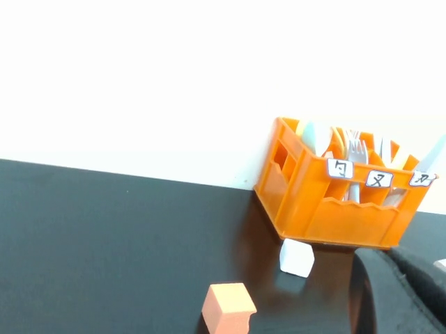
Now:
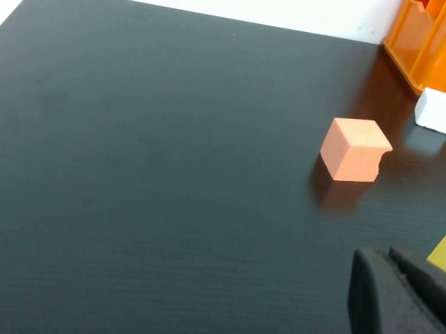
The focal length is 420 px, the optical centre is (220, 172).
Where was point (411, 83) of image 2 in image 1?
[276, 230]
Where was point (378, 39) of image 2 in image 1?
[250, 186]
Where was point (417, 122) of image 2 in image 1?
[281, 269]
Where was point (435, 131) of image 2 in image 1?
[295, 275]
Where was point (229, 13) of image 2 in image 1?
[124, 170]
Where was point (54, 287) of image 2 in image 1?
out of view
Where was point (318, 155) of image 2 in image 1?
[200, 314]
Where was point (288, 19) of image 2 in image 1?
[176, 173]
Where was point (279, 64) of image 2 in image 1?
[167, 219]
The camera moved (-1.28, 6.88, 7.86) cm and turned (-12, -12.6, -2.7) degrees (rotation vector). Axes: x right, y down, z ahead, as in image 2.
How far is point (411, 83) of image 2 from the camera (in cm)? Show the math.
In image 1: (276, 230)
Lens distortion: small
Corrected for the turn = (276, 230) rotated by (12, 12.6, 2.7) degrees = (373, 147)
Disparity in y = 147 − 83 = 64 px
Pixels from centre = 147 − 172 = -25 px
Depth = (focal length × move down − pixels from centre × move ahead) / disparity = (420 × 6.88 − (-25) × 7.86) / 64 = (2889.6 − (-196.5)) / 64 = 3086.1 / 64 = 48.2 cm
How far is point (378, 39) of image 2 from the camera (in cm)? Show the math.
In image 1: (250, 186)
Lens distortion: small
Corrected for the turn = (250, 186) rotated by (12, 12.6, 2.7) degrees = (349, 99)
Disparity in y = 99 − 39 = 60 px
Pixels from centre = 99 − 172 = -73 px
Depth = (focal length × move down − pixels from centre × move ahead) / disparity = (420 × 6.88 − (-73) × 7.86) / 60 = (2889.6 − (-573.78)) / 60 = 3463.38 / 60 = 57.7 cm
